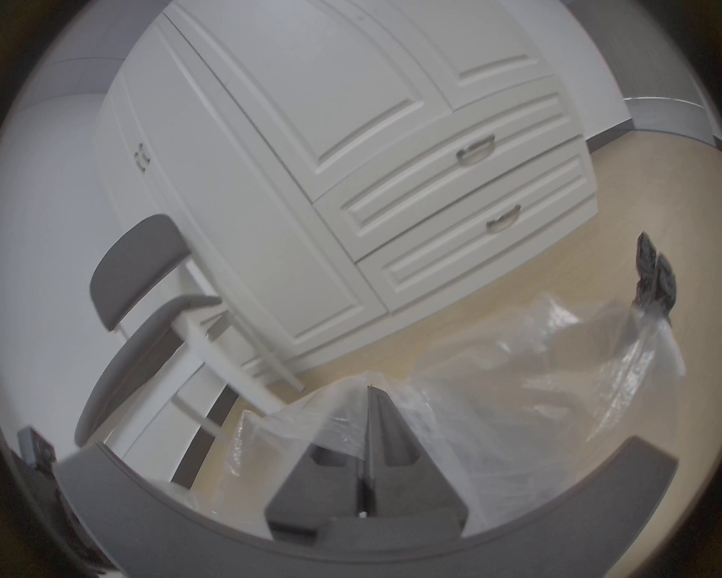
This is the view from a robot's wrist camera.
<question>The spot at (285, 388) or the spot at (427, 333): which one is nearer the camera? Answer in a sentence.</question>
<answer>In the comparison between the spot at (285, 388) and the spot at (427, 333), the closer to the camera is the spot at (427, 333).</answer>
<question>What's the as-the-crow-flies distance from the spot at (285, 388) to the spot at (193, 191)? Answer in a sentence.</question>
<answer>The straight-line distance between the spot at (285, 388) and the spot at (193, 191) is 30.7 inches.</answer>
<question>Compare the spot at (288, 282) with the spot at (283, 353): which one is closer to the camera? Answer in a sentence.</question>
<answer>Of the spot at (288, 282) and the spot at (283, 353), nearest the camera position is the spot at (288, 282).</answer>
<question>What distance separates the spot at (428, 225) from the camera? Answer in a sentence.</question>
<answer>From the viewpoint of this photo, the spot at (428, 225) is 17.7 inches away.</answer>
